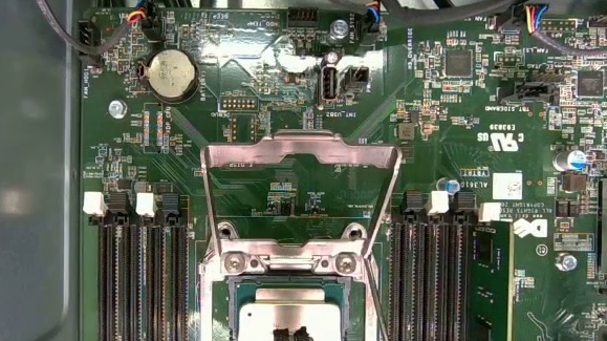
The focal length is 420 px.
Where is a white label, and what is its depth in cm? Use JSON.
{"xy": [507, 185], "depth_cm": 17.9}
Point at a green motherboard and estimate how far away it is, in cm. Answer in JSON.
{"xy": [489, 253], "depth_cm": 15.9}
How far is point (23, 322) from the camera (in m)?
0.142
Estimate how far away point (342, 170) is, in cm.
17.8
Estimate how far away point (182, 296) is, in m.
0.177
